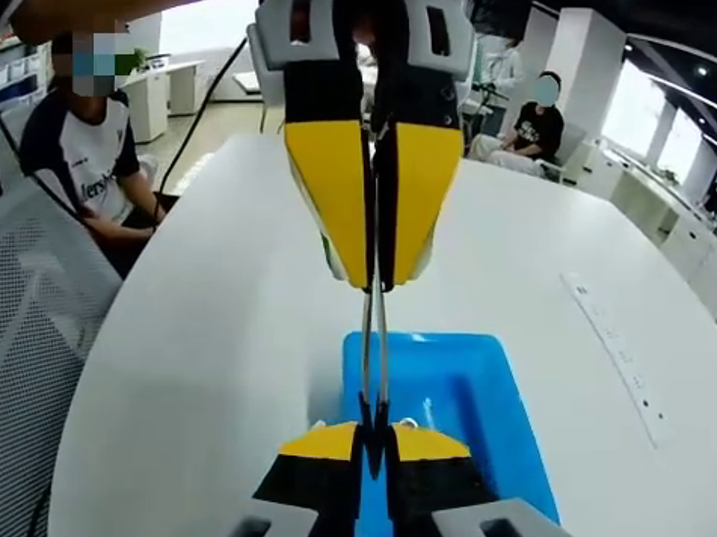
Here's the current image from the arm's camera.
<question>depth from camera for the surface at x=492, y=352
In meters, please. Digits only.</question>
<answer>0.225</answer>
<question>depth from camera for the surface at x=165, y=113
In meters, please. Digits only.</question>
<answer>2.709</answer>
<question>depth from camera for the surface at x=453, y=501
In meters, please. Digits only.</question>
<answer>0.056</answer>
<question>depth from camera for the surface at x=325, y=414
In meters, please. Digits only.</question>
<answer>0.218</answer>
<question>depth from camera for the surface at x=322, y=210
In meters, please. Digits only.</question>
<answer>0.083</answer>
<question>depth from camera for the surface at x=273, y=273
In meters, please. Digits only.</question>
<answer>0.327</answer>
